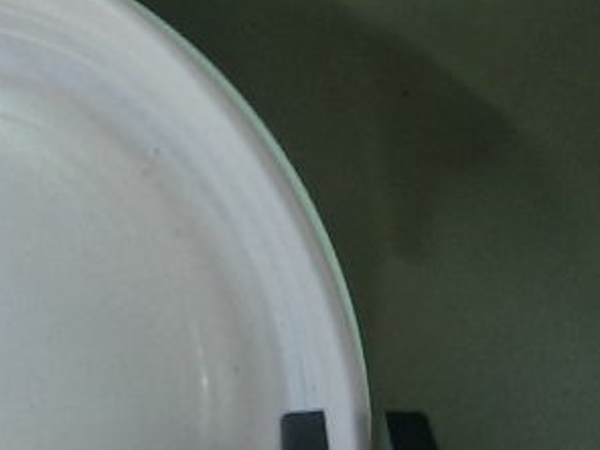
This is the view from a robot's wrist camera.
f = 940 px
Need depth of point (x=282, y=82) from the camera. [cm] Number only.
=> 20.3
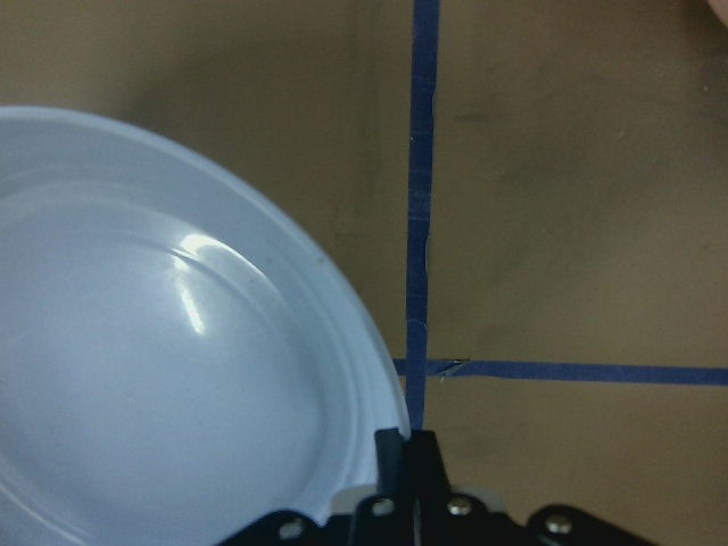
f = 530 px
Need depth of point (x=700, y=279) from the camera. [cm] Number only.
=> 23.4
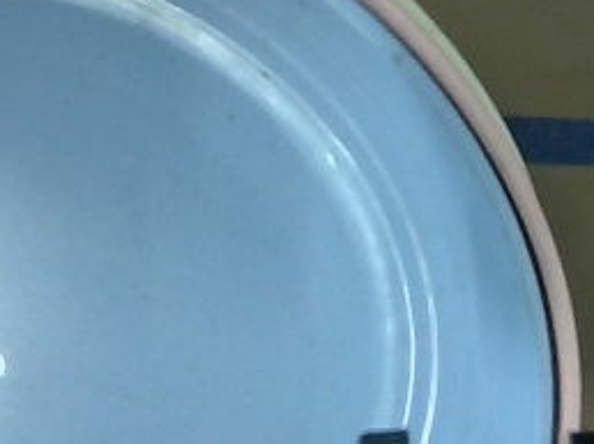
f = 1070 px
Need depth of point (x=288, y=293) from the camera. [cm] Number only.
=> 21.2
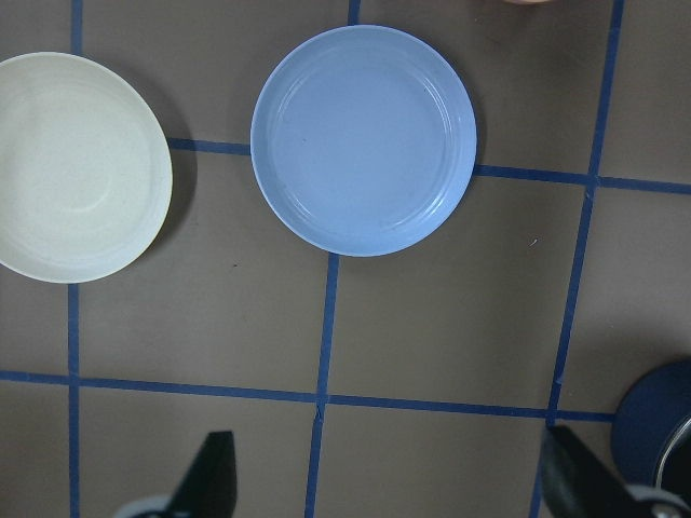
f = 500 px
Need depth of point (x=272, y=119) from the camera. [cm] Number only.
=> 45.1
